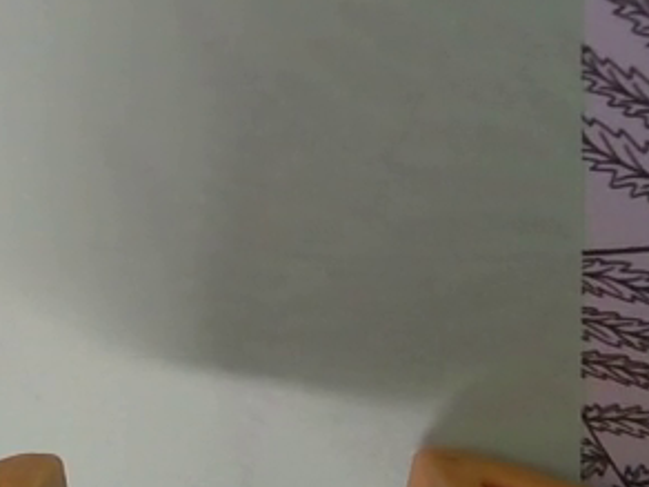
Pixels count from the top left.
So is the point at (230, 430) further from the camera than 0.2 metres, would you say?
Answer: no
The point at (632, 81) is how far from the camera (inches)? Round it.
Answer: 3 inches
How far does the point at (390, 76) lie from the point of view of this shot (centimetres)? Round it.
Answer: 8 centimetres
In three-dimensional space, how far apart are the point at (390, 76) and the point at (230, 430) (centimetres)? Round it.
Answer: 5 centimetres
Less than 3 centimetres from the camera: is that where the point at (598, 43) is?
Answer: no
